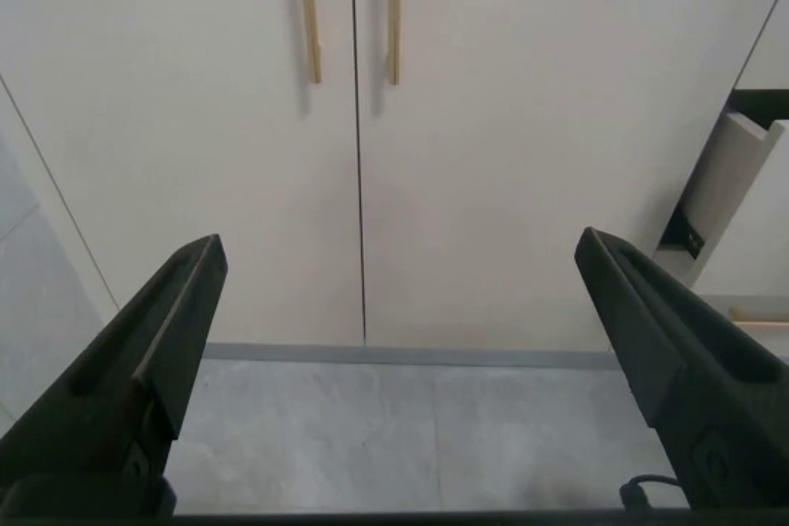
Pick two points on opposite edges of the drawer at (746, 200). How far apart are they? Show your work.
True span ~ 24.1 cm
Endpoints: (746, 92), (746, 295)
Apparent span = 295 - 92 = 203 px
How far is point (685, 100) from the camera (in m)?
0.505
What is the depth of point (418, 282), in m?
0.695
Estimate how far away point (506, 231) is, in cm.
62.8
